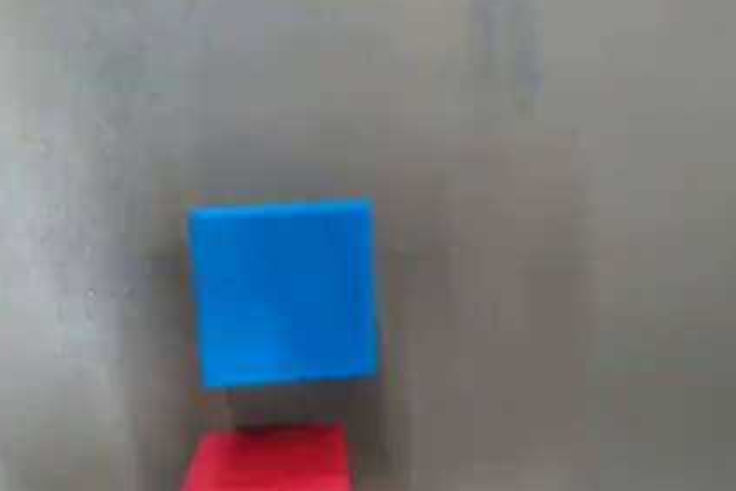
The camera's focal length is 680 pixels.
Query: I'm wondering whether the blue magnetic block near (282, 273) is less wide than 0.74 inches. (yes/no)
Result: no
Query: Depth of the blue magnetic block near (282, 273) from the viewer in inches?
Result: Close to 5.0 inches.
